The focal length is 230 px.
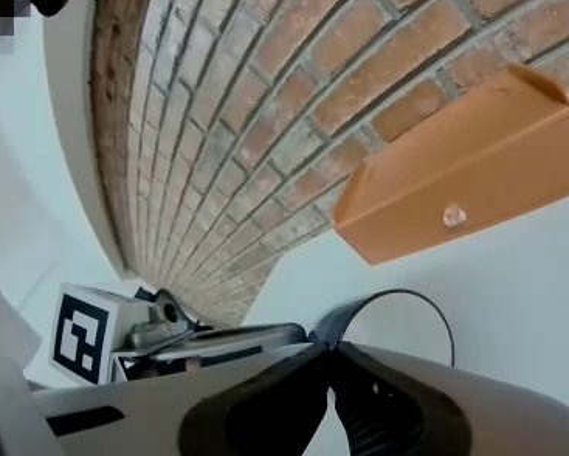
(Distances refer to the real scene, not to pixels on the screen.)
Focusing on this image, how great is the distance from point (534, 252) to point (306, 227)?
0.41 metres

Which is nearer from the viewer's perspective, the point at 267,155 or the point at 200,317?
the point at 267,155

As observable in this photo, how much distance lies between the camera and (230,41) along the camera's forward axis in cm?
29.5

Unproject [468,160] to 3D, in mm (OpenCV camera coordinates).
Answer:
(133, -51, 135)

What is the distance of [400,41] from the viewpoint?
19.9 cm

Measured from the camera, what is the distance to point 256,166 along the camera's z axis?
0.45 m

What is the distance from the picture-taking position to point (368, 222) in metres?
0.22

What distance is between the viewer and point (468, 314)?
0.13 meters

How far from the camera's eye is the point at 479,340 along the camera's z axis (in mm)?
111

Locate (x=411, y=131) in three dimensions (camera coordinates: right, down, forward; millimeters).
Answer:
(156, -125, 255)

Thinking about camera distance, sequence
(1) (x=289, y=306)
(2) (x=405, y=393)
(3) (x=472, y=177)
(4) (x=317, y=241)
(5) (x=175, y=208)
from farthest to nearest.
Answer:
(5) (x=175, y=208) → (4) (x=317, y=241) → (1) (x=289, y=306) → (3) (x=472, y=177) → (2) (x=405, y=393)

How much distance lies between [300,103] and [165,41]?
0.28 meters

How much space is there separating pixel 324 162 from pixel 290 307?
24.5cm

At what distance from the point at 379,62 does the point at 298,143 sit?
0.568ft

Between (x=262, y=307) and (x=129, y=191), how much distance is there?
2.433ft

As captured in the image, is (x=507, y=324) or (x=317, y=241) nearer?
(x=507, y=324)

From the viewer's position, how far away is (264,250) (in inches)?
25.81

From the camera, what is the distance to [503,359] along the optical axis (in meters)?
0.09

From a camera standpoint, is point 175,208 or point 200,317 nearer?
point 175,208

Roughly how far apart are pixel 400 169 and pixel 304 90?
179mm

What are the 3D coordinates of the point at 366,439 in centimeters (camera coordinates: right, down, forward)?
(3.0, 8.7, 7.2)

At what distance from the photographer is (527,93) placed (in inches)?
4.39

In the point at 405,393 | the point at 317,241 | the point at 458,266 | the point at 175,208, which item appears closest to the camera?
the point at 405,393
